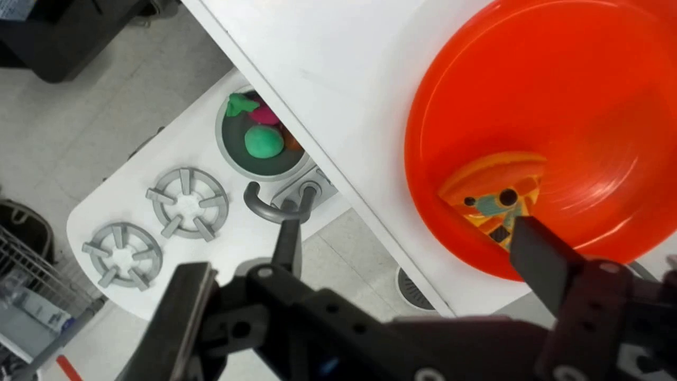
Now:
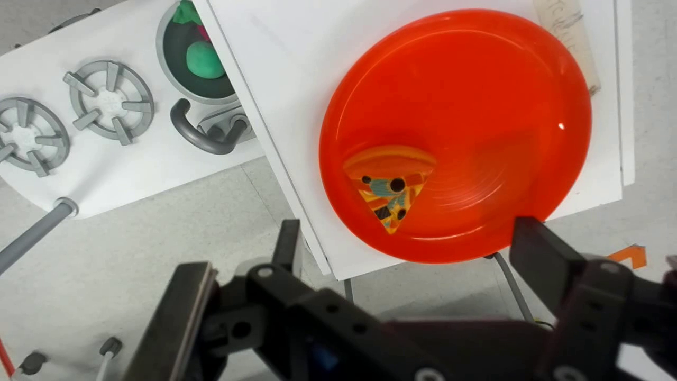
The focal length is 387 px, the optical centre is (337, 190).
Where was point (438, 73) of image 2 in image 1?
[516, 62]
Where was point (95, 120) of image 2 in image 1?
[179, 225]
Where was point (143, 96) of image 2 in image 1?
[216, 190]
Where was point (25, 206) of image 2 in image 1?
[134, 322]
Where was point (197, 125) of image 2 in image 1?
[270, 202]
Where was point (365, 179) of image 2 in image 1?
[468, 200]
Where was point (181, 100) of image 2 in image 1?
[250, 183]
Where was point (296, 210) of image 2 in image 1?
[398, 256]
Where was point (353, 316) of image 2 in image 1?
on the gripper
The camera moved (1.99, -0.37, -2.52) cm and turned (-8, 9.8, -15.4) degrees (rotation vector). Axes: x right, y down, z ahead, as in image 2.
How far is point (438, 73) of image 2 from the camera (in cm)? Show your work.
Match in image 1: (516, 62)
Lens distortion: small
Corrected for the turn = (516, 62) rotated by (8, -9.8, 15.4) degrees = (481, 54)
Parallax in x = 481 − 438 = 43 px
Pixels from centre = 481 − 337 = 144 px
Depth = (focal length × move right − pixels from centre × move ahead) ÷ parallax = (387 × 1.99 − 144 × (-2.52)) ÷ 43 = (770.13 − (-362.88)) ÷ 43 = 1133.01 ÷ 43 = 26.3 cm
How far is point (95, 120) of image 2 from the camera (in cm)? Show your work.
Match in image 1: (179, 225)
Lens distortion: small
Corrected for the turn = (179, 225) rotated by (8, -9.8, 15.4) degrees = (98, 115)
Parallax in y = 115 − 120 = -5 px, too small to triangulate
Depth by eye ≈ 66.5 cm
